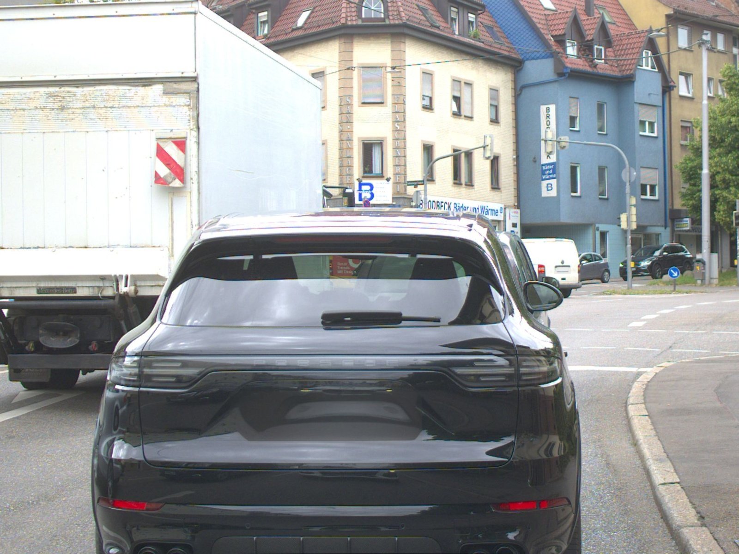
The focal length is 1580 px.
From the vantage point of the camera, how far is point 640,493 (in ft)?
30.8

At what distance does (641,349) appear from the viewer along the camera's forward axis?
21982 mm

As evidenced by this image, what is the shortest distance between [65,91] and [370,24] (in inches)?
2201

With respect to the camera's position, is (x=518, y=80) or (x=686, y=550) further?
(x=518, y=80)

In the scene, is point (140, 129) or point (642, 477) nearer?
point (642, 477)

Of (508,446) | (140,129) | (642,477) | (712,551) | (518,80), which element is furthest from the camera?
(518,80)

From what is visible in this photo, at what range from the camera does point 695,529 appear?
8.02 m

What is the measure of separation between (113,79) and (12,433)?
3175 mm

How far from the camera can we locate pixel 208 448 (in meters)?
5.81

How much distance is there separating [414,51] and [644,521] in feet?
202

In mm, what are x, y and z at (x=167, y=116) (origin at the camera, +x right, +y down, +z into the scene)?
(-1706, -1349, 13360)

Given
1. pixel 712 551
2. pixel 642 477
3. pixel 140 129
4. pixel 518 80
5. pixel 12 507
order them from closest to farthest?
pixel 712 551 → pixel 12 507 → pixel 642 477 → pixel 140 129 → pixel 518 80

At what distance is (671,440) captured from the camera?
11.3m

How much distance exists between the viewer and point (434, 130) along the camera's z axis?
7052cm

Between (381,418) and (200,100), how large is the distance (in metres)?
7.99

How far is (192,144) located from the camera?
13381 millimetres

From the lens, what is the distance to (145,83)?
44.1 ft

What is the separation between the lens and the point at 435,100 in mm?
70595

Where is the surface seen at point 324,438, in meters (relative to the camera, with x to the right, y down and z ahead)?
(-0.16, 0.58, 5.70)

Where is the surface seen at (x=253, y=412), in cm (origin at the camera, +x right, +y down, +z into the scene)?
(-43, 50, 588)

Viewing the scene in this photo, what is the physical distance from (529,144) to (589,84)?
14.0 feet

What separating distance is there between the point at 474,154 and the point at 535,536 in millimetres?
68413

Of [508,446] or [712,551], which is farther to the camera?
[712,551]
